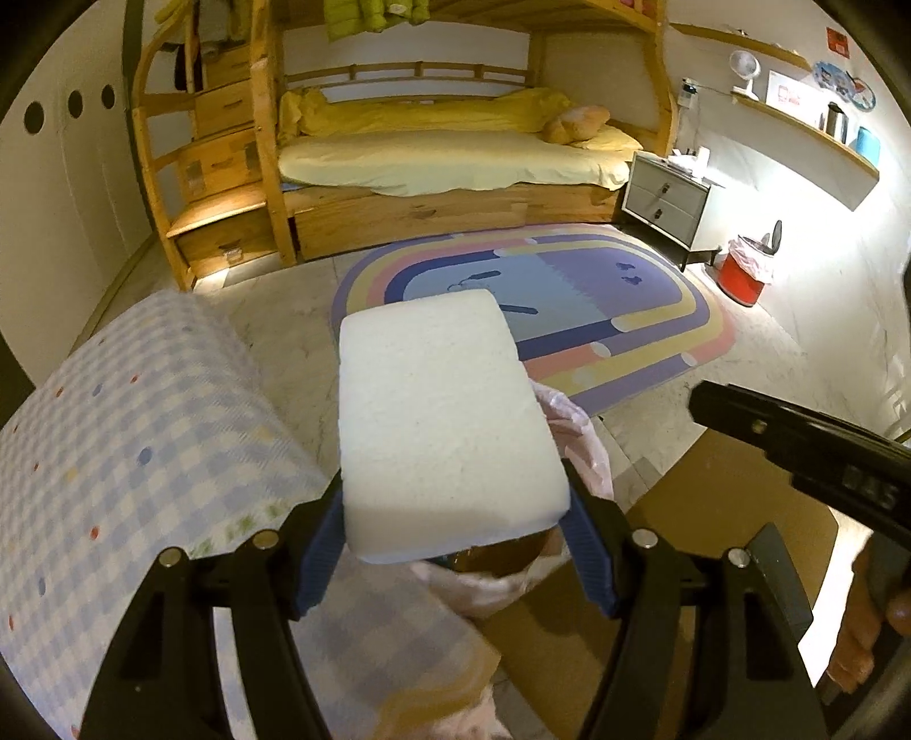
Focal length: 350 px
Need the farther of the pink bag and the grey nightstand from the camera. grey nightstand
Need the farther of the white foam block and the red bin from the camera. red bin
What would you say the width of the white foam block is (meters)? 0.068
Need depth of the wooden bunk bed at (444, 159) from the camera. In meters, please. 1.071
